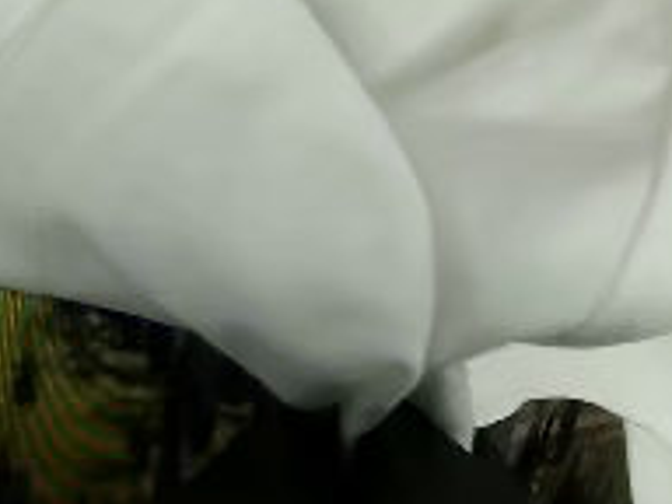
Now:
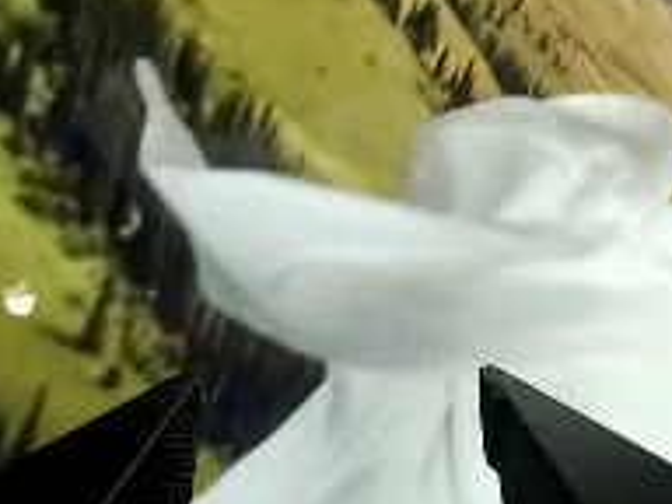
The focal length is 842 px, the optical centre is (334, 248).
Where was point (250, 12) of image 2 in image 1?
out of view
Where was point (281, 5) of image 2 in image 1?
out of view
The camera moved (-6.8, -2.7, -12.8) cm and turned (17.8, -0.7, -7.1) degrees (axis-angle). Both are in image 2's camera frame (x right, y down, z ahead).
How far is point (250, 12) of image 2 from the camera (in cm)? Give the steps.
Same point in image 1: out of view, so can't triangulate
Depth by eye ≈ 29.4 cm
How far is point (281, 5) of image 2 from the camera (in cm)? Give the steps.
Same point in image 1: out of view, so can't triangulate
Depth by eye ≈ 29.8 cm
